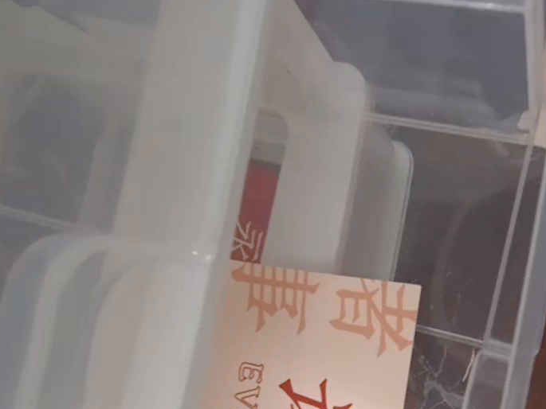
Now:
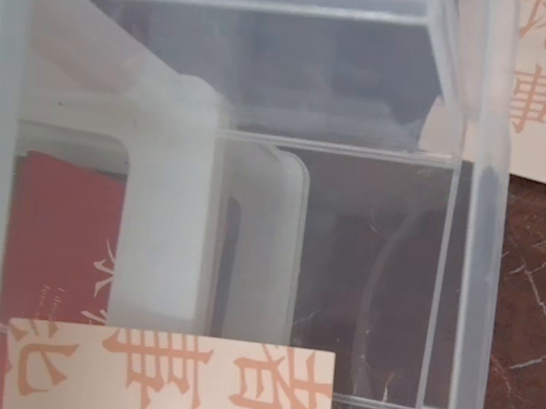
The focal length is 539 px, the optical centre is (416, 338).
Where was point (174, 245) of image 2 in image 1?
[320, 203]
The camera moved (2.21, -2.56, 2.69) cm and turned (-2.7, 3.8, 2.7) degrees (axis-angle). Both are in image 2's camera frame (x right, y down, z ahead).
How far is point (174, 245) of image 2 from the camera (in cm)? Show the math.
Match in image 1: (320, 203)
Lens distortion: small, but non-square pixels can throw off triangulation
Depth by eye ~ 15.6 cm
